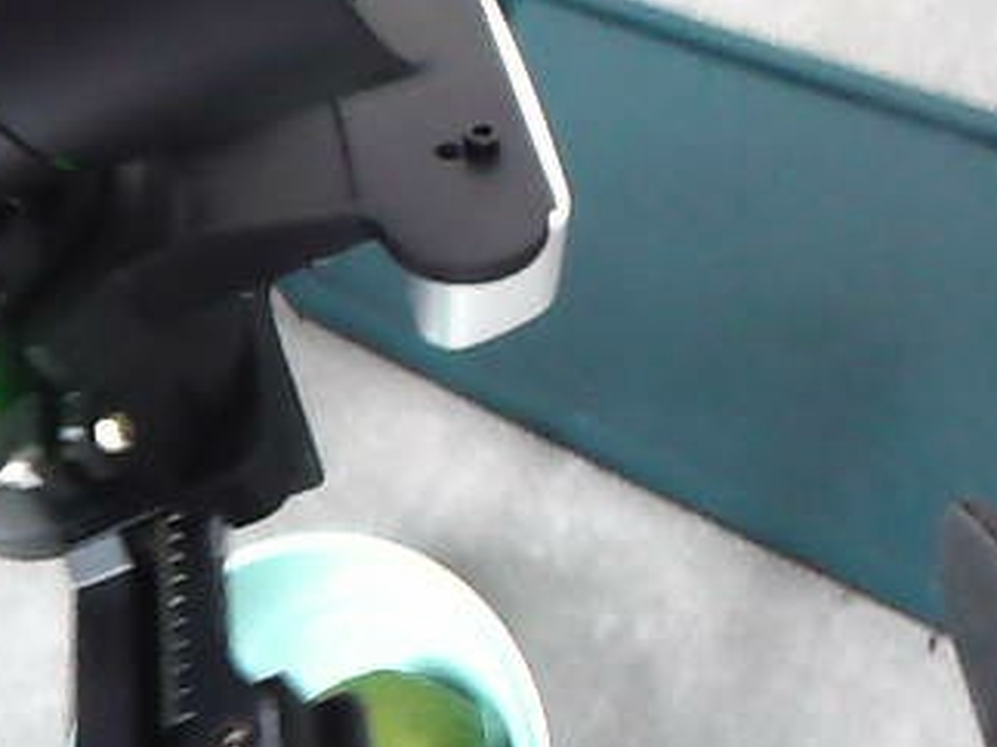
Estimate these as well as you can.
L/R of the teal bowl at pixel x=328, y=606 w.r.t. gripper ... left
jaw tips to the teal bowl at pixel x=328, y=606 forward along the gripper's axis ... 213mm
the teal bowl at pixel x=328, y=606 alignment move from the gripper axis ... 27mm to the left, 166mm down
